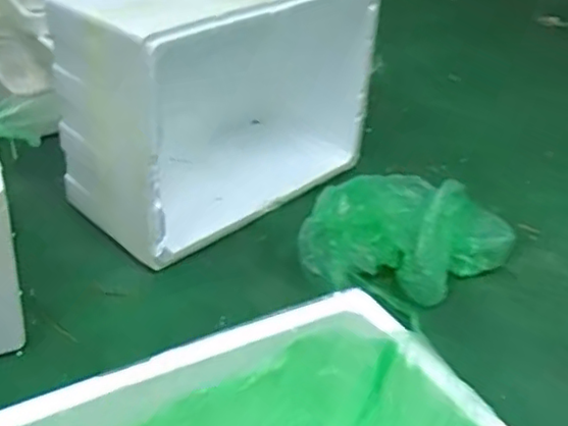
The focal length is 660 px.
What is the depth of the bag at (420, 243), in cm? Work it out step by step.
Opposite edges: (324, 188), (493, 269)
True span: about 33.7 cm
Span in the image = sqrt((493 - 324)^2 + (269 - 188)^2) = 187 px
Distance from the camera = focal length * true span / span in the image = 660 * 33.7 / 187 = 118.9 cm
